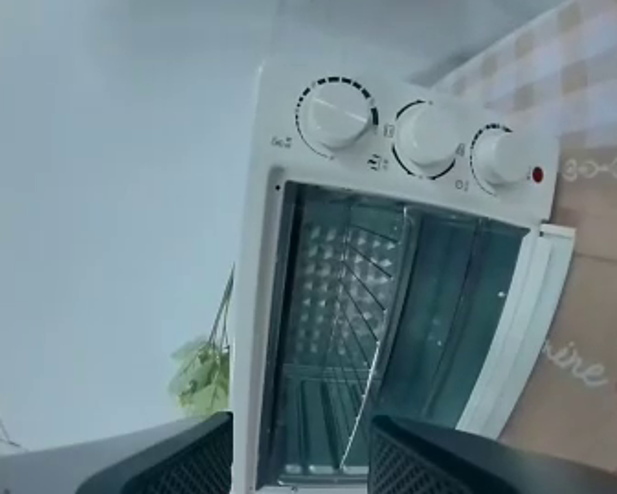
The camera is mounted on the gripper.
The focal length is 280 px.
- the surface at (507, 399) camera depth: 19.8 cm.
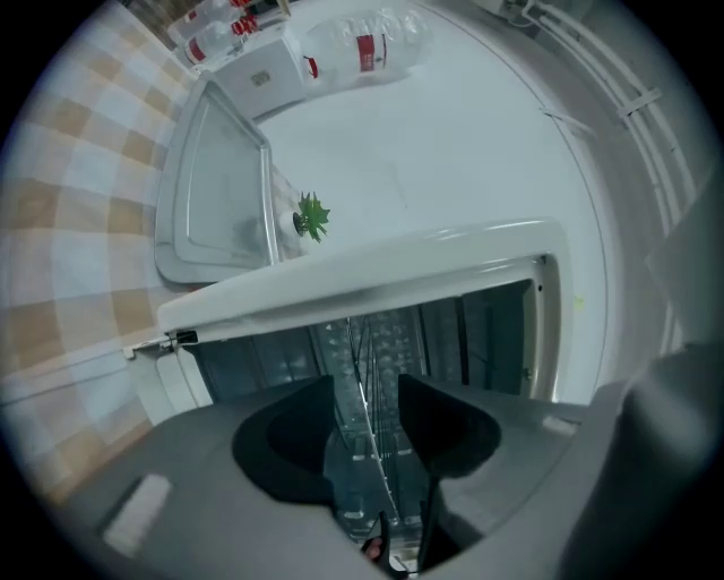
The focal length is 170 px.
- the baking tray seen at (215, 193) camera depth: 15.3 cm.
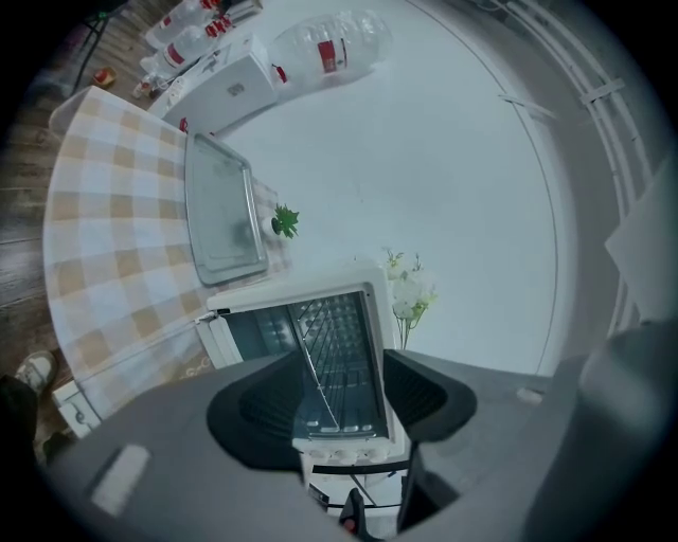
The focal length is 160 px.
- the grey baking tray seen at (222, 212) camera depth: 27.3 cm.
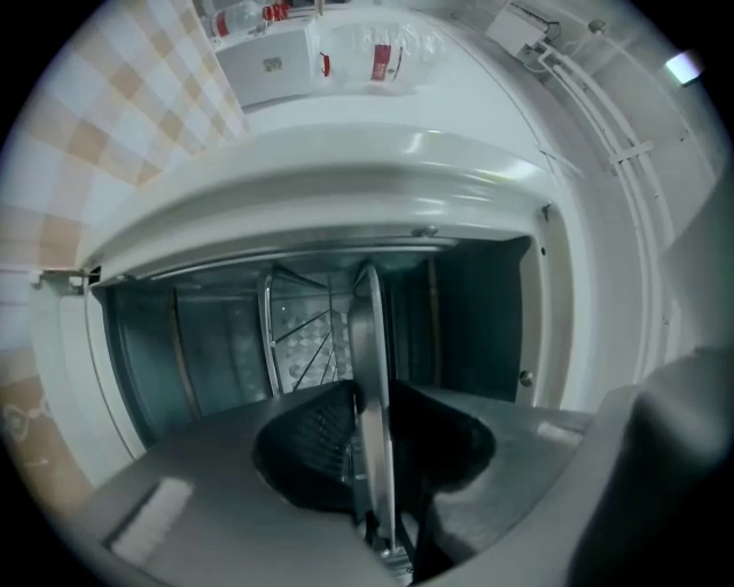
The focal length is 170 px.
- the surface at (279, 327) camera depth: 26.1 cm.
